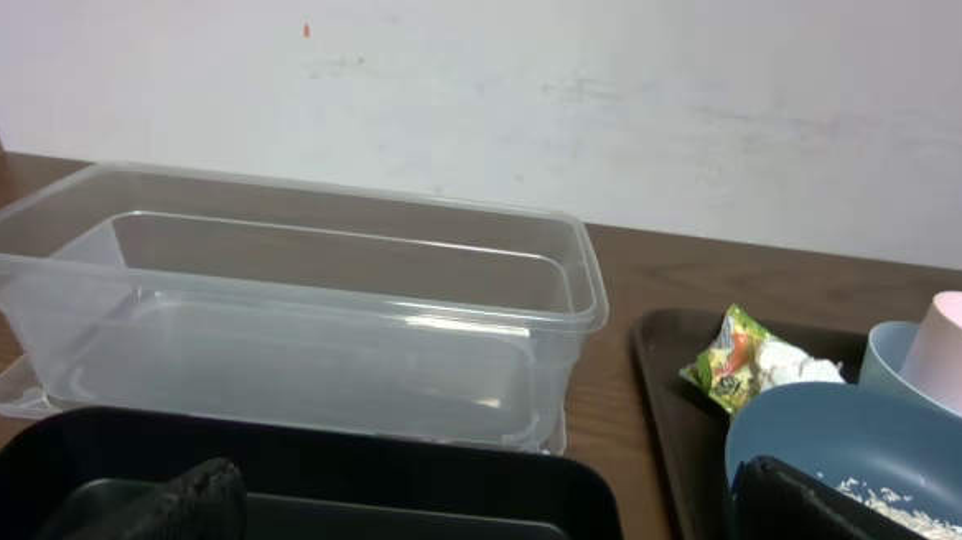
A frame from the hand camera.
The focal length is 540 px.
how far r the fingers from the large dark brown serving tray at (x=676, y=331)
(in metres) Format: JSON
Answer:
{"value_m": 0.366}
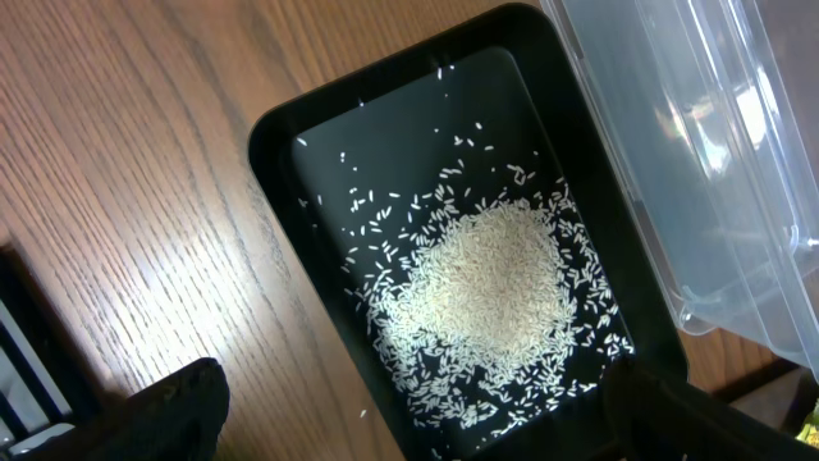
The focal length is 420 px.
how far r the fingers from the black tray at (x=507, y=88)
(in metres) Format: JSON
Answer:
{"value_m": 0.223}
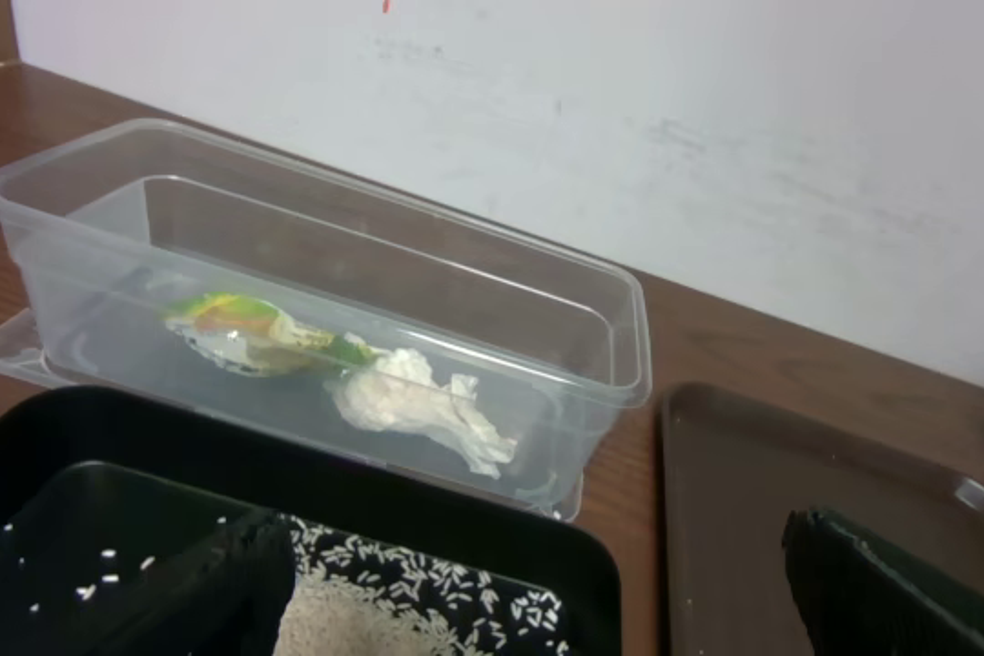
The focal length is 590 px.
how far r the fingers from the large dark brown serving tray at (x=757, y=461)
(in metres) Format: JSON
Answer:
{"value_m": 0.370}
